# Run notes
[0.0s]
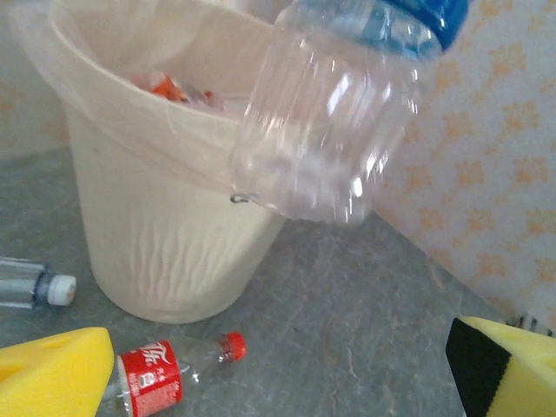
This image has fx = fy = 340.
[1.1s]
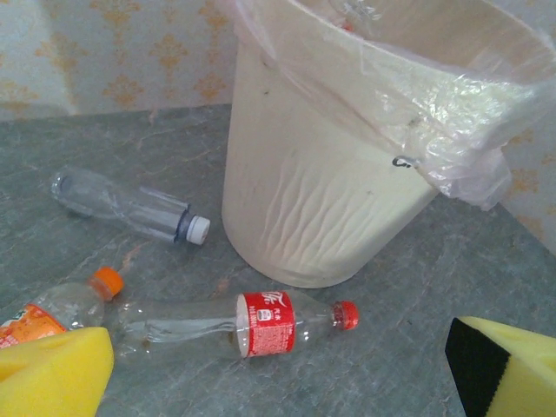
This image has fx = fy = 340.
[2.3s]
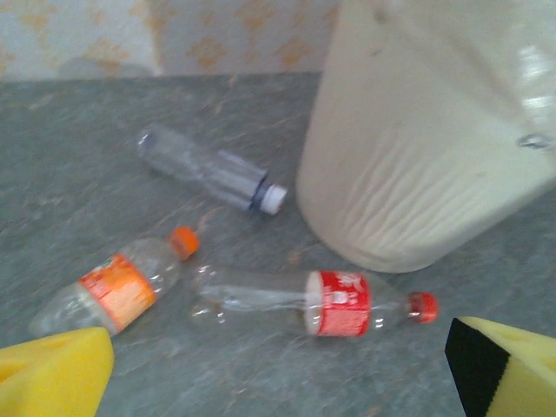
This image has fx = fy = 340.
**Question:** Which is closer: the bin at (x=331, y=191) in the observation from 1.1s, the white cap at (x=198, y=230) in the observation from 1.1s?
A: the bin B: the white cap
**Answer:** A

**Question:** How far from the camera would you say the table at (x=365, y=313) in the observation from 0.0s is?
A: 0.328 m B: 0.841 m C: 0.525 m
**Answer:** C

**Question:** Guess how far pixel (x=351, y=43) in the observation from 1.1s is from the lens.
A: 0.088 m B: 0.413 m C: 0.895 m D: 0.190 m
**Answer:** D

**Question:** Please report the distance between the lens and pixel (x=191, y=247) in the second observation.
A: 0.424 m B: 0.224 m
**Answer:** A

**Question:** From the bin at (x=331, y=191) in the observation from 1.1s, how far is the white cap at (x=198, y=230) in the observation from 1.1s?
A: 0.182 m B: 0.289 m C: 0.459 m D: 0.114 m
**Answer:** A

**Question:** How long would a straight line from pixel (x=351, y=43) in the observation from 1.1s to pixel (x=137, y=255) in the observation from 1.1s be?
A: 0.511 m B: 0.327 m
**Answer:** B

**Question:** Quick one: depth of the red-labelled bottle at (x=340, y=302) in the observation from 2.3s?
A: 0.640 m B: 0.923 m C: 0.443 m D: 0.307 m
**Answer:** D

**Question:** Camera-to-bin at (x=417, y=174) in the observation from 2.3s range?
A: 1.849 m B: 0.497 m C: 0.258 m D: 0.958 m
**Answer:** C

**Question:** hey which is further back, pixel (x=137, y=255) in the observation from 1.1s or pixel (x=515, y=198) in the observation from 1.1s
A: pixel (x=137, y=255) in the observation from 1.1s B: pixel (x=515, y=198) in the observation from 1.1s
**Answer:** B

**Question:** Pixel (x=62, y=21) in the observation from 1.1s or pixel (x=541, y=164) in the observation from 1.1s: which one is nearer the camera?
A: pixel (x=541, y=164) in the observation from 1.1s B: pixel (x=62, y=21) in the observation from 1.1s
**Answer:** B

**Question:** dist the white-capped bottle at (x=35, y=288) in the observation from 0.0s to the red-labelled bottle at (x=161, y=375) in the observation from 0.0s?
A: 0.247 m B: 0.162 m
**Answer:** B

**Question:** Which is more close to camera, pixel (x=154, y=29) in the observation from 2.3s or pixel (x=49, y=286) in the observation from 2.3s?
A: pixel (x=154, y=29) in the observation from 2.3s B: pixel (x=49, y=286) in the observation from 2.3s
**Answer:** B

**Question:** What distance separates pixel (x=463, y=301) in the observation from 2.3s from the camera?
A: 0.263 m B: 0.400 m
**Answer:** B

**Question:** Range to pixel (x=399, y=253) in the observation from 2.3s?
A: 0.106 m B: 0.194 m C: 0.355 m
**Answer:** C

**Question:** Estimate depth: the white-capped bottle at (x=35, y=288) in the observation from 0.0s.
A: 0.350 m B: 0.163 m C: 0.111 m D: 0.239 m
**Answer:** A

